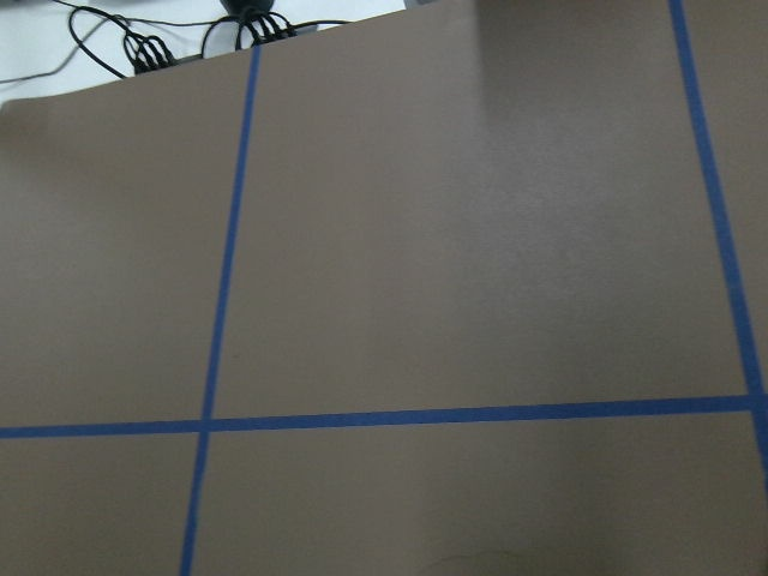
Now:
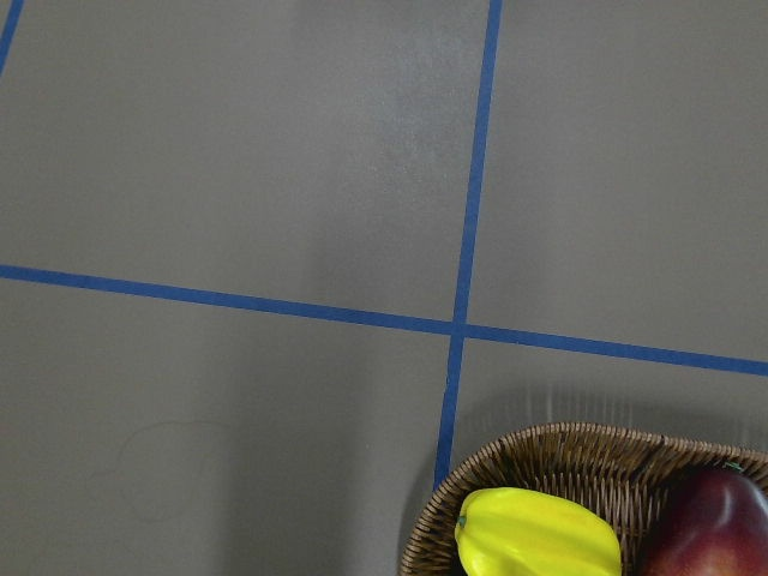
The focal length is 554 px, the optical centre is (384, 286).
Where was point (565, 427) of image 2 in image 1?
out of view
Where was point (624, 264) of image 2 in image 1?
out of view
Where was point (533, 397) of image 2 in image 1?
out of view
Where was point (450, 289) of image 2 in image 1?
[734, 359]
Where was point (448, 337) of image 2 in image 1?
[747, 413]
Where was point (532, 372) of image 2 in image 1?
out of view
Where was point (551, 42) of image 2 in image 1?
[761, 77]
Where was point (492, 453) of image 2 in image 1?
out of view
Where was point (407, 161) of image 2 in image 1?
[639, 233]
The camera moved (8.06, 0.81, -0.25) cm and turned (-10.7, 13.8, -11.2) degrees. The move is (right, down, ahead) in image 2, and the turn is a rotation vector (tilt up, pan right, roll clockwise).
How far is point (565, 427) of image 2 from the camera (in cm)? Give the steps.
Match in image 1: out of view, so can't triangulate
Depth ~ 36.0 cm
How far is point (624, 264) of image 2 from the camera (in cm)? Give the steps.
Match in image 1: out of view, so can't triangulate
Depth ~ 42.1 cm
